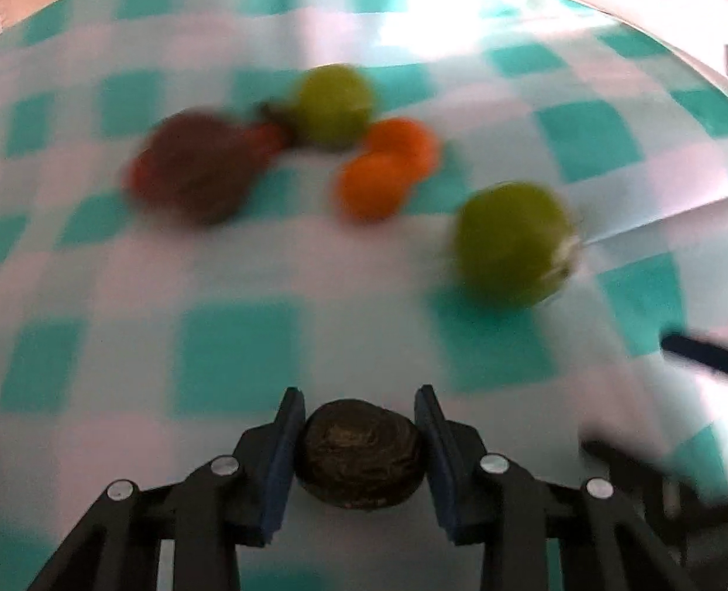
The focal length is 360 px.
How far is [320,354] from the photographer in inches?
5.63

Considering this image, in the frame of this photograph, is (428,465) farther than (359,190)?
No

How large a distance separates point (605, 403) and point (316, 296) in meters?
0.146

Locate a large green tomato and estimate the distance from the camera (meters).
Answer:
[512,243], 0.129 meters

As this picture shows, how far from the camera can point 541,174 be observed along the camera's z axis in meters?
0.196

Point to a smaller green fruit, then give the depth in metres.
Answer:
(334, 106), 0.211 metres

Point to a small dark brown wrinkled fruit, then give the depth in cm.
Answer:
(360,461), 8.8 cm

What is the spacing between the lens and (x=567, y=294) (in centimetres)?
17.3

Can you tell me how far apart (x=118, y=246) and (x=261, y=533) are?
0.185 metres

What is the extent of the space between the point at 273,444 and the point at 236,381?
0.057 m

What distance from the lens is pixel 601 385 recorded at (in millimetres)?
142

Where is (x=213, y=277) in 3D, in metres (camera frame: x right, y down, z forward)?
(-0.073, -0.009, 0.164)

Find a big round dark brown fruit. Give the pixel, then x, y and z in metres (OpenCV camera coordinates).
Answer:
(193,173), at (-0.083, -0.061, 0.156)

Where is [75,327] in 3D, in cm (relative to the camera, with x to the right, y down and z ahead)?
(-14.6, 1.4, 13.9)

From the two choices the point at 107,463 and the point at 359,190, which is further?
the point at 359,190

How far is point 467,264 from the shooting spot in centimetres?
14.4

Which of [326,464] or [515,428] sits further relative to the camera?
[515,428]

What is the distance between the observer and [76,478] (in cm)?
9.6

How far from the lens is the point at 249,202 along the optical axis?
0.661 ft

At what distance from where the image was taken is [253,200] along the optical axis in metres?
0.202

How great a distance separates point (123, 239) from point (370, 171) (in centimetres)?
14.8
